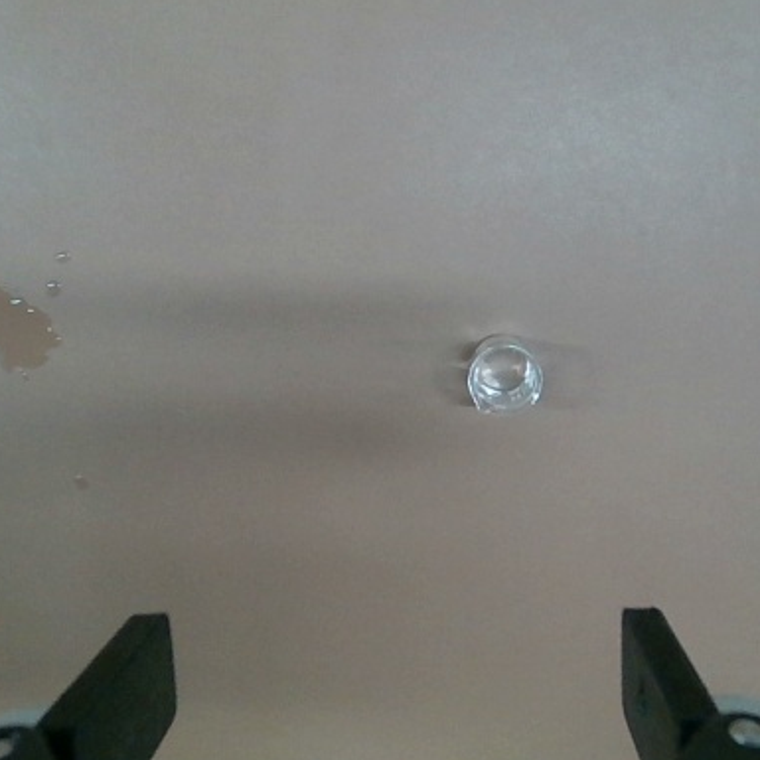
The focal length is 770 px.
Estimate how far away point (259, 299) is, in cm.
57.4
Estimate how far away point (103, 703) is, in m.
0.12
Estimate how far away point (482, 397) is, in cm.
58.1
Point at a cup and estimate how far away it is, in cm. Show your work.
Position in the image: (506, 381)
Opposite edges: (466, 375), (541, 375)
Apparent size = 541 − 466 = 75 px
Actual size ≈ 5.6 cm
Depth = focal length × actual size / apparent size = 770 × 5.6 / 75 = 57.5 cm
